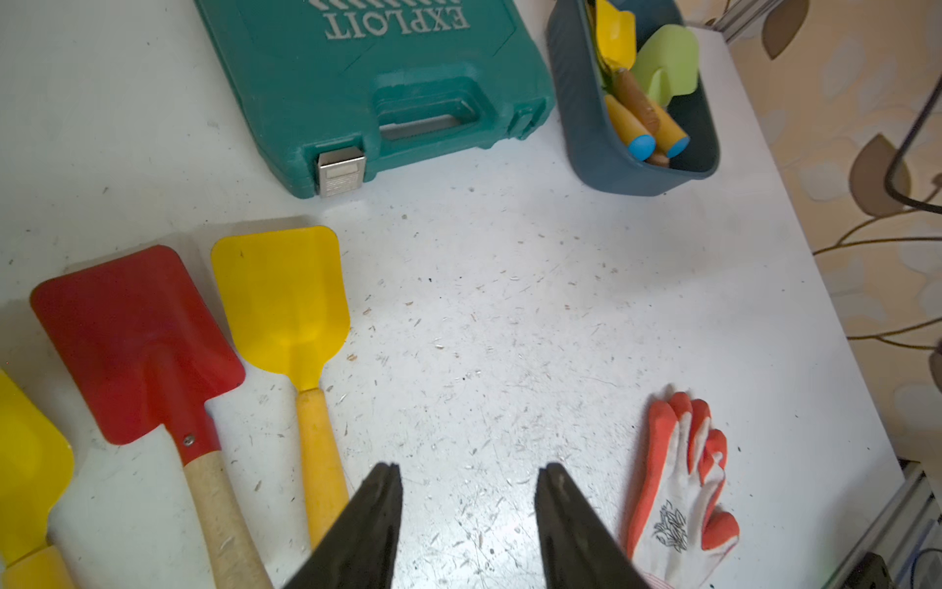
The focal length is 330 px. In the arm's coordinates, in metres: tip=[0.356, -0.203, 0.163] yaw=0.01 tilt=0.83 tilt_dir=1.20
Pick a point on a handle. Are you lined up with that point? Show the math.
Handle: pixel (237, 565)
Where the gripper would land if it went straight down: (386, 430)
Gap right in the picture ≈ -0.076 m
Gap up in the picture ≈ -0.053 m
Picture right, in the arm's axes = (cos(yaw), sin(yaw)) = (cos(0.01), sin(0.01)) = (1.000, 0.010)
Picture up, in the arm's axes = (-sin(yaw), cos(yaw)) = (-0.010, 1.000)
Move = gap right × picture right + gap up × picture up = -0.076 × (1.000, 0.010) + (-0.053) × (-0.010, 1.000) = (-0.075, -0.054) m
Target = tip + move = (0.356, -0.203) + (-0.075, -0.054) = (0.281, -0.257) m
Length of the move = √((-0.075)² + (-0.054)²) = 0.092 m
Lined up (within 0.02 m)? 0.092 ≥ 0.02, so no
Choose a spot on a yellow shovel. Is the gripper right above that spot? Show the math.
Yellow shovel: pixel (279, 279)
Where the gripper would land if it went straight down: (386, 430)
Gap right in the picture ≈ -0.078 m
Gap up in the picture ≈ 0.092 m
Picture right, in the arm's axes = (cos(yaw), sin(yaw)) = (cos(0.01), sin(0.01)) = (1.000, 0.010)
Picture up, in the arm's axes = (-sin(yaw), cos(yaw)) = (-0.010, 1.000)
Move = gap right × picture right + gap up × picture up = -0.078 × (1.000, 0.010) + 0.092 × (-0.010, 1.000) = (-0.079, 0.091) m
Target = tip + move = (0.356, -0.203) + (-0.079, 0.091) = (0.277, -0.112) m
Length of the move = √((-0.079)² + 0.091²) = 0.121 m
Lined up (within 0.02 m)? 0.121 ≥ 0.02, so no
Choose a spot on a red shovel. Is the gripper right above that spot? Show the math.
Red shovel: pixel (142, 346)
Where the gripper would land if it went straight down: (386, 430)
Gap right in the picture ≈ -0.144 m
Gap up in the picture ≈ 0.048 m
Picture right, in the arm's axes = (cos(yaw), sin(yaw)) = (cos(0.01), sin(0.01)) = (1.000, 0.010)
Picture up, in the arm's axes = (-sin(yaw), cos(yaw)) = (-0.010, 1.000)
Move = gap right × picture right + gap up × picture up = -0.144 × (1.000, 0.010) + 0.048 × (-0.010, 1.000) = (-0.144, 0.047) m
Target = tip + move = (0.356, -0.203) + (-0.144, 0.047) = (0.212, -0.156) m
Length of the move = √((-0.144)² + 0.047²) = 0.151 m
Lined up (within 0.02 m)? 0.151 ≥ 0.02, so no
